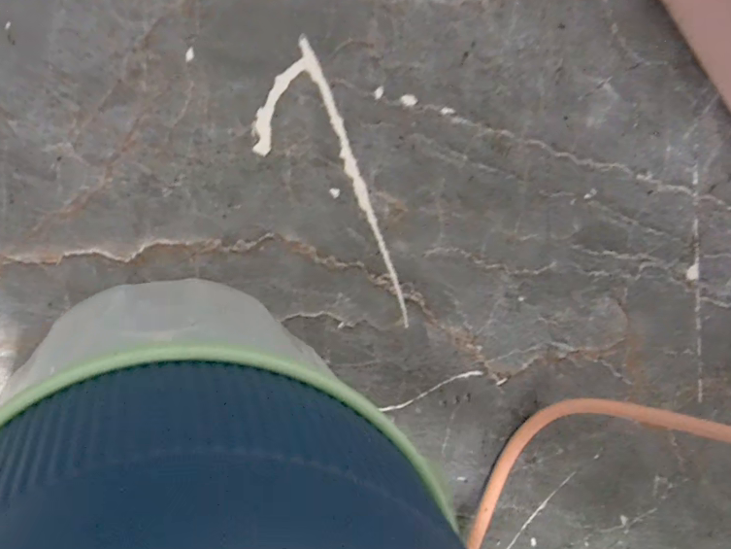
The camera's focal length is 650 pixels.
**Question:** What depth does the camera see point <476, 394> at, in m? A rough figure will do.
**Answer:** ~0.18 metres

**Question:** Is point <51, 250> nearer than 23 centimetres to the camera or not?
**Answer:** Yes

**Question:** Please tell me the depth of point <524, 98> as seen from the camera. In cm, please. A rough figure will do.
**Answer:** ~17 centimetres

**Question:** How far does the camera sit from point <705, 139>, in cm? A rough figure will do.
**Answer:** ~19 centimetres

